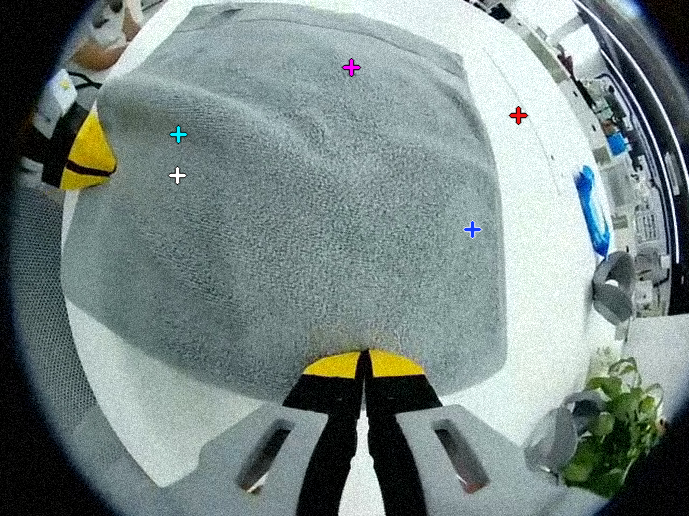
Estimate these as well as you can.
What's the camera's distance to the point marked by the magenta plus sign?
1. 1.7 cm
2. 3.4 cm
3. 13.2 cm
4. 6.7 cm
3
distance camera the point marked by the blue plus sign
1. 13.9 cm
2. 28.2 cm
1
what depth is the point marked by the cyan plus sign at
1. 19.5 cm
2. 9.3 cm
2
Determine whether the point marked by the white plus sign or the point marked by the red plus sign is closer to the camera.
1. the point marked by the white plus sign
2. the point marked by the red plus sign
1
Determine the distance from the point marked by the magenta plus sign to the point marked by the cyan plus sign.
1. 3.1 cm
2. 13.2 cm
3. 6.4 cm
2
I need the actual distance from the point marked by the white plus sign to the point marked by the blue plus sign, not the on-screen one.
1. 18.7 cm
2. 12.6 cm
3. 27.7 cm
1
